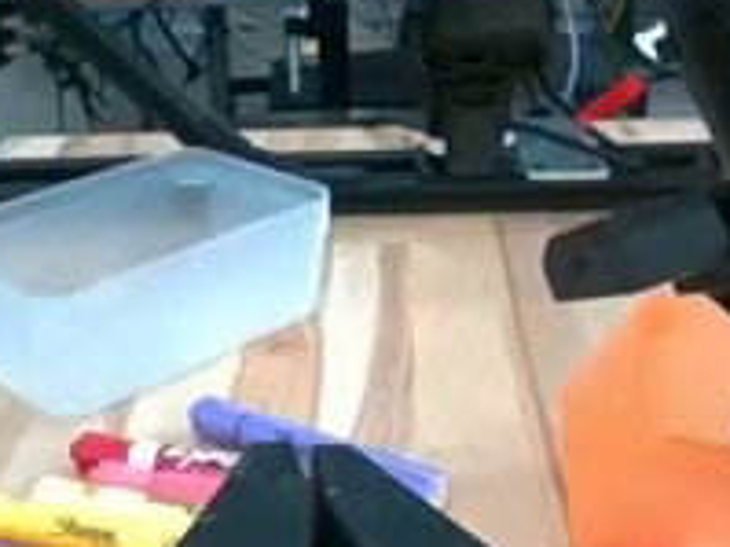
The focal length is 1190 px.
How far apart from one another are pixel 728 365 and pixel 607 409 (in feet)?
0.26

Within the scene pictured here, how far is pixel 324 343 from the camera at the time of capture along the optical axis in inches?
23.94

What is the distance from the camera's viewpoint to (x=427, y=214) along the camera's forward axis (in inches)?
30.28

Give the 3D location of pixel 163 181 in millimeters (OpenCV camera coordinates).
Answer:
(-118, -53, 681)

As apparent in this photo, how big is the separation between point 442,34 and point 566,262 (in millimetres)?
370

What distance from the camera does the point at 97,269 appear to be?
65.6 cm

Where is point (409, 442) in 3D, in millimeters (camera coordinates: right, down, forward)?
(17, 73, 520)

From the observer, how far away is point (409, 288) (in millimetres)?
669

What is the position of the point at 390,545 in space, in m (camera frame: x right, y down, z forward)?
(0.002, 0.019, 0.084)

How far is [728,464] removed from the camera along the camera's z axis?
395 millimetres

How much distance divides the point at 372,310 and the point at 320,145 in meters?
0.27

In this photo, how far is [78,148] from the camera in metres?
0.90

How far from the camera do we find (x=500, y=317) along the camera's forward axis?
2.079 feet

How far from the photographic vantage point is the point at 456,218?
2.497 feet

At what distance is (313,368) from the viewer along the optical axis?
1.914ft
